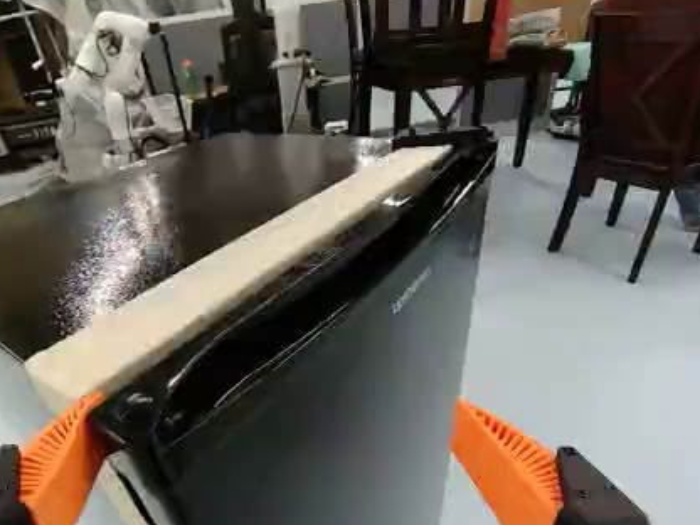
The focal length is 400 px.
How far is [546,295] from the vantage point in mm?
1662

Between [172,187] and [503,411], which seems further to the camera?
[503,411]

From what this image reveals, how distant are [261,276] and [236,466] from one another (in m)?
0.105

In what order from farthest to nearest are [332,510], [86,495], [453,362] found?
[453,362] > [332,510] > [86,495]

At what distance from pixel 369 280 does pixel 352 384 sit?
7.6 centimetres

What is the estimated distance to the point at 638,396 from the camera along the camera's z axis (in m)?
1.174

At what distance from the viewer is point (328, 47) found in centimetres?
320.7

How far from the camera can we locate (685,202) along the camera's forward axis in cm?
207.1

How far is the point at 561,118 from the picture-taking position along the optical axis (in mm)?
3801

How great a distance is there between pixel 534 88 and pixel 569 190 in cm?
135.0

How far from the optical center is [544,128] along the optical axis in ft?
12.910

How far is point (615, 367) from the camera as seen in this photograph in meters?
1.282

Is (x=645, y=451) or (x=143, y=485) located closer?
(x=143, y=485)

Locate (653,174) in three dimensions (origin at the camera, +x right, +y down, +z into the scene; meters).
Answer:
(1.083, -0.305, 1.642)

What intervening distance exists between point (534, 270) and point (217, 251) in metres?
1.808

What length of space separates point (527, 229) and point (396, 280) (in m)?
2.107

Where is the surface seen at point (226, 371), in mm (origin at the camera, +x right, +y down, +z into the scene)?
(-59, 51, 180)

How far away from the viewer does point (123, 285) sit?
23.0 centimetres

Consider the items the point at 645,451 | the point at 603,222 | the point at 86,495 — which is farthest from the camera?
the point at 603,222

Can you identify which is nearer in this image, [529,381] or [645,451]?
[645,451]

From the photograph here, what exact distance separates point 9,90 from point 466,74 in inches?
182.48

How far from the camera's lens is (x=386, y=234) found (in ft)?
0.976

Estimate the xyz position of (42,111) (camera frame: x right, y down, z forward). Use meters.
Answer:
(-3.379, -1.669, 4.252)
